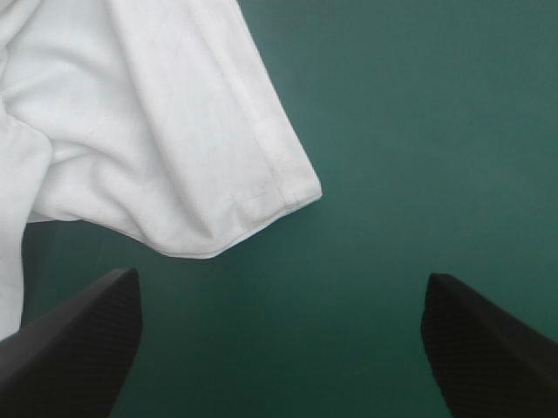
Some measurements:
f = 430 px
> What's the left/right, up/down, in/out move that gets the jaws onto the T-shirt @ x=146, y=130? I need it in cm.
Left: 7.3cm, up: 2.1cm, forward: 12.5cm
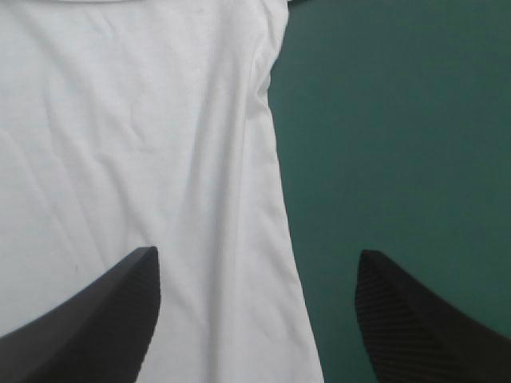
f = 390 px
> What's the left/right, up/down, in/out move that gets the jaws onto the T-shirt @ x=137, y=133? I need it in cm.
Left: 7.3cm, up: 1.0cm, forward: 13.1cm
